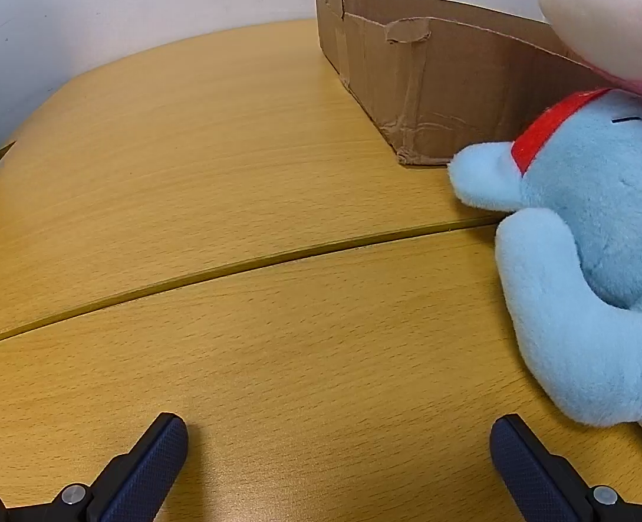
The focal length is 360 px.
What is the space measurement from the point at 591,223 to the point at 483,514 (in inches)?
4.36

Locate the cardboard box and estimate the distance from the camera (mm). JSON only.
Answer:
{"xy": [440, 76], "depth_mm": 167}

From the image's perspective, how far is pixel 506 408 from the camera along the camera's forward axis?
11.0cm

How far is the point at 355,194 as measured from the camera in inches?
7.74

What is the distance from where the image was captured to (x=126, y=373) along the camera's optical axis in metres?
0.127

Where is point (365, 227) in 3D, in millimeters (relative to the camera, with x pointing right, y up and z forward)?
(22, 17, 178)

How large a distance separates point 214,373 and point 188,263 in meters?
0.062

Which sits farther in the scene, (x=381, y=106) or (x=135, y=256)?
(x=381, y=106)

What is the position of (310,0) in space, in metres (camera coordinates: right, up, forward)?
(-0.033, 0.627, 0.701)

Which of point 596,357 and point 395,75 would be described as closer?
point 596,357

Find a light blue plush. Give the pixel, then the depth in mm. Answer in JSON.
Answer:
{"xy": [628, 282], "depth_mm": 95}

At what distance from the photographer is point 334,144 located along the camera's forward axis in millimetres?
239

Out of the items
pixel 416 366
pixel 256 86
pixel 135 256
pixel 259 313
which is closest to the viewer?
pixel 416 366

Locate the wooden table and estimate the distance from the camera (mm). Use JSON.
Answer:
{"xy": [227, 200], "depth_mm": 199}

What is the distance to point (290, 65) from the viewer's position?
0.395 m

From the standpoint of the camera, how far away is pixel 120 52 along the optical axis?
65.9 centimetres

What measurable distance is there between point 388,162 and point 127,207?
167mm

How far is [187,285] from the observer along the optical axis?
158mm

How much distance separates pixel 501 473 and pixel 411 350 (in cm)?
5.7

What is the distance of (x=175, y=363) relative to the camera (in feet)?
0.428
